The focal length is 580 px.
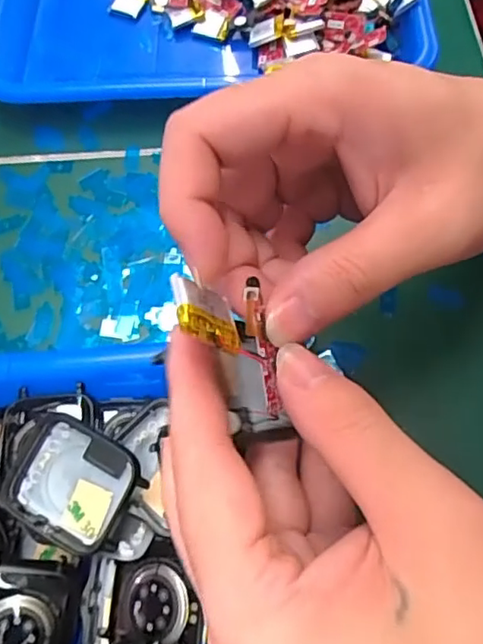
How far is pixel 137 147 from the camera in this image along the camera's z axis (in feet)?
1.002

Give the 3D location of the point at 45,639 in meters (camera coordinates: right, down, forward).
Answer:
(-0.067, 0.107, 0.218)

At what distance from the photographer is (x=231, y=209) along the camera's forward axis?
0.587 feet

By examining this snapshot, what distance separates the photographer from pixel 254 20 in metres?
0.313

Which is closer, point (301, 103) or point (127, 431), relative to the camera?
point (301, 103)

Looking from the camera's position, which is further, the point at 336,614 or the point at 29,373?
the point at 29,373

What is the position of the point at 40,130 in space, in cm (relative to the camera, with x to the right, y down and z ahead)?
(-11.2, -10.7, 31.3)

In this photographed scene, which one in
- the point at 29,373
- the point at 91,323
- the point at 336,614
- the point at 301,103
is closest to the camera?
the point at 336,614

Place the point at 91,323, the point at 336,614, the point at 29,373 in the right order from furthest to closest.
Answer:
1. the point at 91,323
2. the point at 29,373
3. the point at 336,614

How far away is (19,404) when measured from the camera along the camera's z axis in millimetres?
236

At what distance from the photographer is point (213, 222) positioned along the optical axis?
15.5cm

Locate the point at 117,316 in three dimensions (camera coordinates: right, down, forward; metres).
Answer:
(-0.058, -0.004, 0.274)

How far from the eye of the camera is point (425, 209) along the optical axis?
6.30 inches

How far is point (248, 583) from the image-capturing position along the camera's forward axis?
13.3cm

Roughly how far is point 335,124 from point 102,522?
0.521 feet

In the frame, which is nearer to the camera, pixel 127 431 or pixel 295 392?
pixel 295 392

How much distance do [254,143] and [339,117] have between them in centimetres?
2.5

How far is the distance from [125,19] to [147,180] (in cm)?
11.4

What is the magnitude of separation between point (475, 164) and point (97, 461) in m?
0.164

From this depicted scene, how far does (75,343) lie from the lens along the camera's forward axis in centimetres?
27.2

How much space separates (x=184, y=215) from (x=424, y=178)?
69 millimetres

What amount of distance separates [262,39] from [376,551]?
0.269 metres

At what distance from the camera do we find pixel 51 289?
0.281 m
